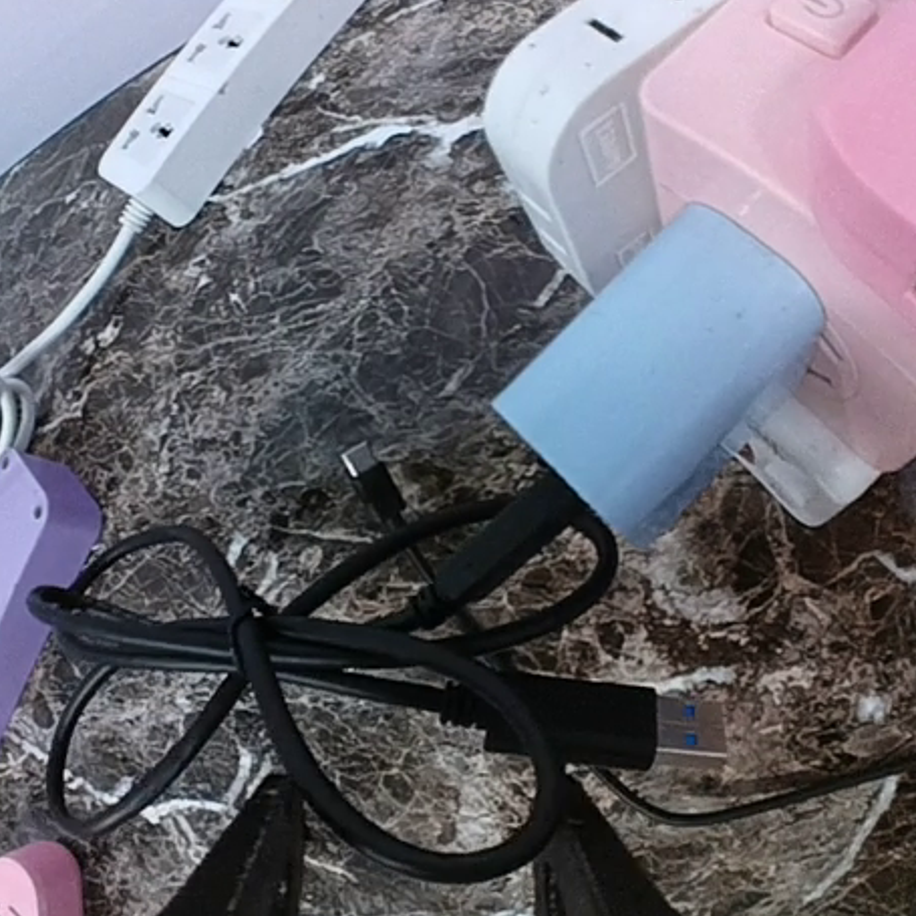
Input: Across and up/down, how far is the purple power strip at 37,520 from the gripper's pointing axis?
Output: The alignment correction needed for the purple power strip at 37,520 in the tool frame is 14.8 cm to the left and 3.7 cm down.
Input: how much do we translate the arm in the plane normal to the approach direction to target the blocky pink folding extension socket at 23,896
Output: The move is 16.1 cm to the left and 16.3 cm down.
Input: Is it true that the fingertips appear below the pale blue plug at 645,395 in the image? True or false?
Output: True.
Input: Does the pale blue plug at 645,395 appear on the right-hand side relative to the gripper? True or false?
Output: true
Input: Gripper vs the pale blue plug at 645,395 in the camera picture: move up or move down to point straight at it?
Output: Go up to aim at the pale blue plug at 645,395.
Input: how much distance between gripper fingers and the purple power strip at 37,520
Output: I estimate 20.8 cm.
